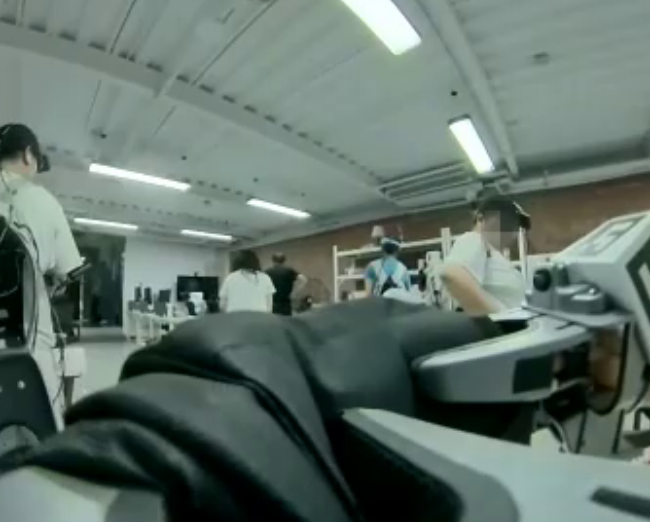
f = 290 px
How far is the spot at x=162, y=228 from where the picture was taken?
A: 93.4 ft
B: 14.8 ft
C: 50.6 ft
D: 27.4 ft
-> B
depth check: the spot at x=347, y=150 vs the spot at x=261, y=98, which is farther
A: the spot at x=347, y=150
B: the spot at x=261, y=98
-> A
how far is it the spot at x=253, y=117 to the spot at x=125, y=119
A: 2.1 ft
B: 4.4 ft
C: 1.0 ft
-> B
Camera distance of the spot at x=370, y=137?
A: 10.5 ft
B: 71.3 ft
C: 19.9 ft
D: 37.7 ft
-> A
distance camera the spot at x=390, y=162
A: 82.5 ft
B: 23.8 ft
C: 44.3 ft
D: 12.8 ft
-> D
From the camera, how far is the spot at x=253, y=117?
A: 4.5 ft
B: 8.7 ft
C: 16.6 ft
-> B
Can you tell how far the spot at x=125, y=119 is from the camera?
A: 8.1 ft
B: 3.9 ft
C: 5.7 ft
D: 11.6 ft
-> A
